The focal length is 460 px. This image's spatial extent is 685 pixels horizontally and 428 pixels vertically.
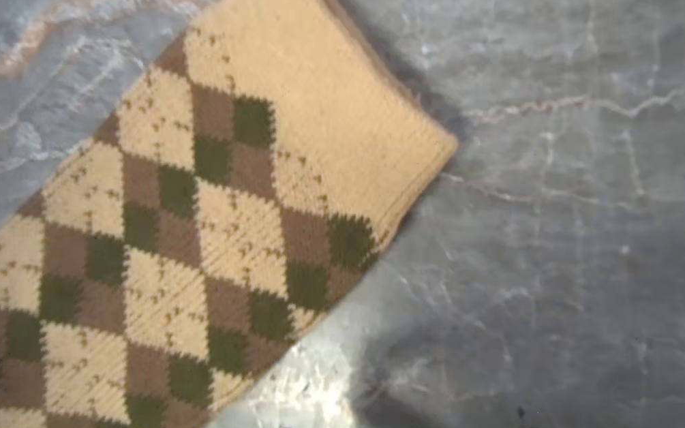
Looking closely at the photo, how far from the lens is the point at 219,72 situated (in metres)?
0.120

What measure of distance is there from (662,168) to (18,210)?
0.168 m

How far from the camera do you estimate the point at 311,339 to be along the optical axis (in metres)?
0.117

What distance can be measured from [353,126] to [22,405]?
0.121m

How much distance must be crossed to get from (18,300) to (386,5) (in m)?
0.128

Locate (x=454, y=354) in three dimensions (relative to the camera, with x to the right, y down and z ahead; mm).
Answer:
(26, 30, 104)

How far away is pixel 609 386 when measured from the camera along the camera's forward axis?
9.2 cm

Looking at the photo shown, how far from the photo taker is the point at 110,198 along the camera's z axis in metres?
0.133

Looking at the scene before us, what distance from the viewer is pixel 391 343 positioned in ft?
0.360

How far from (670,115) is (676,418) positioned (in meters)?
0.059

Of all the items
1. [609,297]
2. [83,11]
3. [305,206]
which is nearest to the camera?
[609,297]

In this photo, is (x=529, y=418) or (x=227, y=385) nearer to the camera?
(x=529, y=418)

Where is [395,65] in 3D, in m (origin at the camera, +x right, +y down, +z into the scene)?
(0.013, -0.033, 0.107)

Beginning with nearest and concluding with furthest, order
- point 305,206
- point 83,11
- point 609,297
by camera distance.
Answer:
point 609,297
point 305,206
point 83,11

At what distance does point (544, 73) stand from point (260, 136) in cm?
6.8

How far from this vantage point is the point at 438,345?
0.105m

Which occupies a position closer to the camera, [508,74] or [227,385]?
[508,74]

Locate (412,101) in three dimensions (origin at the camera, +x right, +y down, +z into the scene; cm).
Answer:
(1.7, -2.5, 10.5)

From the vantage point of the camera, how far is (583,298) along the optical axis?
0.093 metres

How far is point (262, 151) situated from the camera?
0.116 meters

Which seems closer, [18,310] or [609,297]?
[609,297]

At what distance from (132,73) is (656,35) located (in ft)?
0.430

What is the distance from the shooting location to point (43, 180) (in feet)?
0.483
